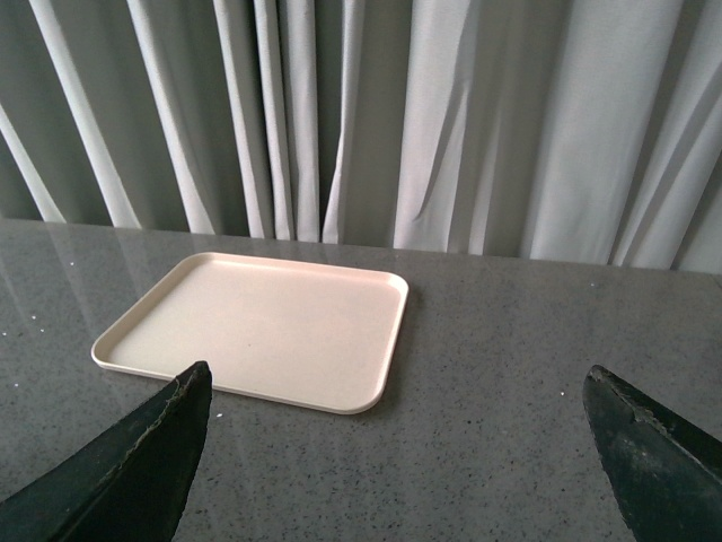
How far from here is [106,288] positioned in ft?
1.881

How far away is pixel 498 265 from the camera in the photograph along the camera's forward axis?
0.611 m

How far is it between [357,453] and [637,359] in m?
0.302

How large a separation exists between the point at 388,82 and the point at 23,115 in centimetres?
53.0

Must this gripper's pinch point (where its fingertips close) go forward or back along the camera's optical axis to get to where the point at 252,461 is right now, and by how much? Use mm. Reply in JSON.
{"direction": "forward", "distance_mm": 256}

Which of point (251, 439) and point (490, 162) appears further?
point (490, 162)

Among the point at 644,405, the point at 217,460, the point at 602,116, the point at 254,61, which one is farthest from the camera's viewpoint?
the point at 254,61

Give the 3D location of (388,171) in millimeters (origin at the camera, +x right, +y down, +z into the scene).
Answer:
(37, -142, 607)

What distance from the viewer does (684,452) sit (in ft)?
0.237

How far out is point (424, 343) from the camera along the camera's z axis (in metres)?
0.475

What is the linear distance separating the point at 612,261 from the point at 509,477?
37.9cm

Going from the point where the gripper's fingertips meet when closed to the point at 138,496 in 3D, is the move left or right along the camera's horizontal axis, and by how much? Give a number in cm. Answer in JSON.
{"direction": "left", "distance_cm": 4.4}

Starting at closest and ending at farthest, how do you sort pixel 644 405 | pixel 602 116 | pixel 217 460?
pixel 644 405
pixel 217 460
pixel 602 116

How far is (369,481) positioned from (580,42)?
1.556ft

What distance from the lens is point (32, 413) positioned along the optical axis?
0.399 meters

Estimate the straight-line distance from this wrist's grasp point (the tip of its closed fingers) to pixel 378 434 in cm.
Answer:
29.8

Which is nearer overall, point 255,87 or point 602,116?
point 602,116

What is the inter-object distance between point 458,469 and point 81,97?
0.646 metres

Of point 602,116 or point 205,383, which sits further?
point 602,116

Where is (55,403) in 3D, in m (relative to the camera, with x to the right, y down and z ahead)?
(-0.281, 0.117, 0.409)

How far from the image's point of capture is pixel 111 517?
65 mm

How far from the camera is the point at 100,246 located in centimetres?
67.0

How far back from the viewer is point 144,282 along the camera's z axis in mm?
583

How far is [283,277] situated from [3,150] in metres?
0.512

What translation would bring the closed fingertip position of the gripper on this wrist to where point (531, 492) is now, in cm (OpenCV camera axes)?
(11.9, 13.8, 23.0)

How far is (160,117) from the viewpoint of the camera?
1.975 feet

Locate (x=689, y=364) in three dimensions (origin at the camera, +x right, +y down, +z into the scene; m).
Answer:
(0.326, 0.087, 0.442)
